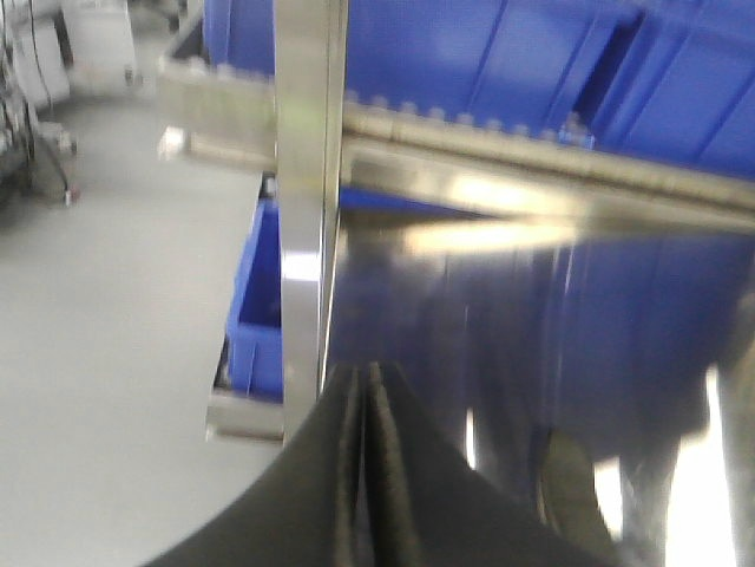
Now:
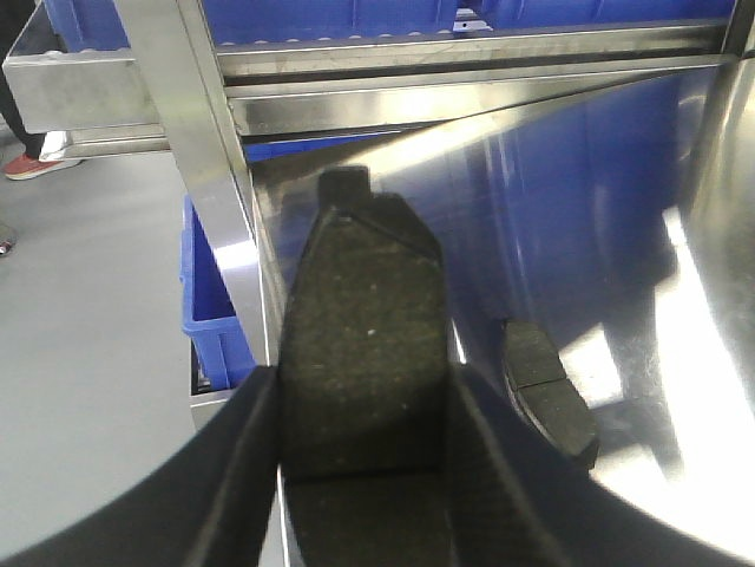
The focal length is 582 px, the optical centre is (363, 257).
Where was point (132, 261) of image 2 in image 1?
[183, 241]
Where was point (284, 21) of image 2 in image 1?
[407, 85]
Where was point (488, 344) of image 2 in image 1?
[529, 449]
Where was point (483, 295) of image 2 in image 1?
[532, 400]
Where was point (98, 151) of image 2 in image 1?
[210, 156]
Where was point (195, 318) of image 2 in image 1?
[239, 320]
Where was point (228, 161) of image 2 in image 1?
[323, 198]
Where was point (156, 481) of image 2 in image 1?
on the gripper
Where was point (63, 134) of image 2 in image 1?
[184, 131]
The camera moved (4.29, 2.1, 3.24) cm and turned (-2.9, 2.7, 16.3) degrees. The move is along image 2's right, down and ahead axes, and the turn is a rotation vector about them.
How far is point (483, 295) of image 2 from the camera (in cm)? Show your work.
In image 1: (532, 400)
Lens distortion: small
Corrected for the turn = (532, 400) rotated by (2.9, -2.7, -16.3) degrees = (530, 320)
Parallax in x = 530 - 483 = 47 px
Pixels from centre = 530 - 363 = 167 px
Depth = (focal length · move right - pixels from centre · move ahead) / parallax = (582 · 4.29 - 167 · 3.24) / 47 = (2496.78 - 541.08) / 47 = 1955.7 / 47 = 41.6 cm
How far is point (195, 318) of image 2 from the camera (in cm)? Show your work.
In image 1: (239, 320)
Lens distortion: small
Corrected for the turn = (239, 320) rotated by (2.9, -2.7, -16.3) degrees = (230, 327)
Parallax in x = 230 - 195 = 35 px
Pixels from centre = 230 - 363 = -133 px
Depth = (focal length · move right - pixels from centre · move ahead) / parallax = (582 · 4.29 - (-133) · 3.24) / 35 = (2496.78 - (-430.92)) / 35 = 2927.7 / 35 = 83.6 cm
